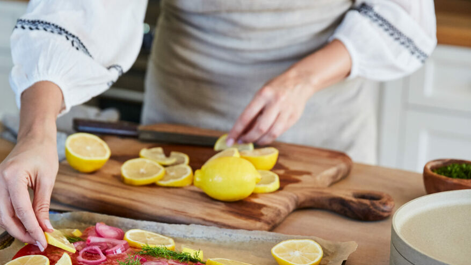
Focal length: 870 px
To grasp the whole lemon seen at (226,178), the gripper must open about 0.06 metres.
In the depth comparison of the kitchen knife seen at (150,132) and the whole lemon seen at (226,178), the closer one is the whole lemon.
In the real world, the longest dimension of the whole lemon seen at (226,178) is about 0.09 metres.
